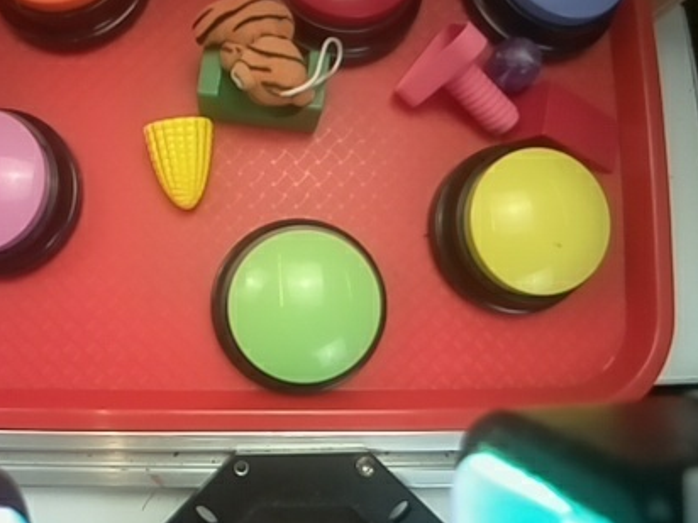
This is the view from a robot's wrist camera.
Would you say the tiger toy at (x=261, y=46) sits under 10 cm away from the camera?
No
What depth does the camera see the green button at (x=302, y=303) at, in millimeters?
About 254 mm
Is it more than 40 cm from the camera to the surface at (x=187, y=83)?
No
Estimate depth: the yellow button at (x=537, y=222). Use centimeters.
About 27.5 cm
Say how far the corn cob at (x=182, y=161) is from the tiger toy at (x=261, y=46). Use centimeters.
About 6.3 cm
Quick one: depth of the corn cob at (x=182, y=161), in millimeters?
About 259 mm
